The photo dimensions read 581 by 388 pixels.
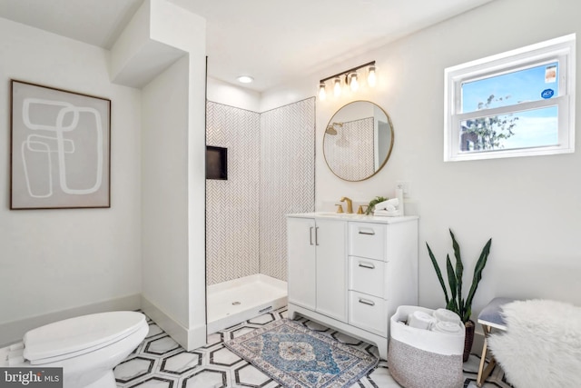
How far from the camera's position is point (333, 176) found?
2779 millimetres

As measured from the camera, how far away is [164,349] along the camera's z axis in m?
2.03

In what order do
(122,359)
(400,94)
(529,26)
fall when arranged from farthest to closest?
(400,94)
(529,26)
(122,359)

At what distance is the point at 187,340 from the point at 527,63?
290 centimetres

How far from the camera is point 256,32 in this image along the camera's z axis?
2.24 metres

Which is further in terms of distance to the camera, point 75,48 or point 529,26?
point 75,48

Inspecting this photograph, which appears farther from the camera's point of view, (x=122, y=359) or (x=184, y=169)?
(x=184, y=169)

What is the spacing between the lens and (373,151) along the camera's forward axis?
244 centimetres

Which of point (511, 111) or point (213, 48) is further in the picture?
point (213, 48)

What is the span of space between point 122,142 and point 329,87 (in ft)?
6.64

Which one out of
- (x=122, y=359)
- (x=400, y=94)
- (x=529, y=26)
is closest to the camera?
(x=122, y=359)

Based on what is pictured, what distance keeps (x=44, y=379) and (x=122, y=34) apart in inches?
91.2

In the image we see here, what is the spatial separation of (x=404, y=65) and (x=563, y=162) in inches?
48.7

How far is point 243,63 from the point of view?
277 cm

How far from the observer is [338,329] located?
7.04ft

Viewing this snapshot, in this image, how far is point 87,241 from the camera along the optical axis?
2484mm

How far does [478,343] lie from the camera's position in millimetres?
1918

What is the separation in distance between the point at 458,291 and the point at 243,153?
250 cm

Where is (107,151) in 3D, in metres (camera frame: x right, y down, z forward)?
(-1.63, -0.38, 2.57)

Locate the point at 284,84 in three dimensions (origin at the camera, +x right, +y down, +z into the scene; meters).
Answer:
(-0.07, -1.23, 3.24)

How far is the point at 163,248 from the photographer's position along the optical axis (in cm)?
239

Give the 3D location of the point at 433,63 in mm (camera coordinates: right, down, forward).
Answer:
(1058, -967, 2127)

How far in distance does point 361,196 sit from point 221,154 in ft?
5.14
